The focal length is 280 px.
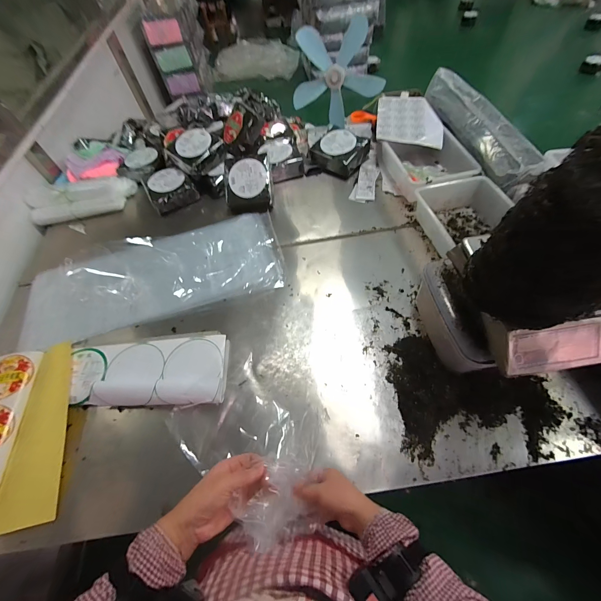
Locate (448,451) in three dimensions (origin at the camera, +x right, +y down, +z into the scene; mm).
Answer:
(348, 356, 666)

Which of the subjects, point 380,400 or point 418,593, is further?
point 380,400

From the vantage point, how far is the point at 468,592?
330mm

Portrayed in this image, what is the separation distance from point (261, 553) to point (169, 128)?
61.55 inches

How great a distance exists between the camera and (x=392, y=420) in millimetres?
705

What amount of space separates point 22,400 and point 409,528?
1019mm

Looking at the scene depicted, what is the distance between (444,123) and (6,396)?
1776 millimetres

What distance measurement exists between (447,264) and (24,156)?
169.7cm

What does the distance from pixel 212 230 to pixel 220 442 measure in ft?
2.482

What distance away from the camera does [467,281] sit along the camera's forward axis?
1.979 ft

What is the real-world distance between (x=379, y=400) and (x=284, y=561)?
0.422 metres

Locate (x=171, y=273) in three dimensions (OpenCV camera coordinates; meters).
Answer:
(-0.440, -0.093, 0.960)

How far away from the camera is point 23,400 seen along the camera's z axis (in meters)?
0.794

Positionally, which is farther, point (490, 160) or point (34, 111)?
point (34, 111)

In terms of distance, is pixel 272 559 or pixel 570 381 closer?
pixel 272 559

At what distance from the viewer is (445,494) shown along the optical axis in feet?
4.067

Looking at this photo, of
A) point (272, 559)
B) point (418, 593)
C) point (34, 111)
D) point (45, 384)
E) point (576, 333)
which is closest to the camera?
point (418, 593)

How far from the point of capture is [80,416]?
2.498 ft

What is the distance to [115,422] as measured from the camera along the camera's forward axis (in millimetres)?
750

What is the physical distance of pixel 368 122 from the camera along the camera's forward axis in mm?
1366

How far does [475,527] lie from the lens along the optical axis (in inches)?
46.27

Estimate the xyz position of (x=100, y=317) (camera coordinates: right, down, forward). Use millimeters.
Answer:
(-661, 57, 930)

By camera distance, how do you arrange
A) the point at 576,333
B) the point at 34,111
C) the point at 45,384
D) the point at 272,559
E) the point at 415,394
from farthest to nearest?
the point at 34,111
the point at 45,384
the point at 415,394
the point at 576,333
the point at 272,559
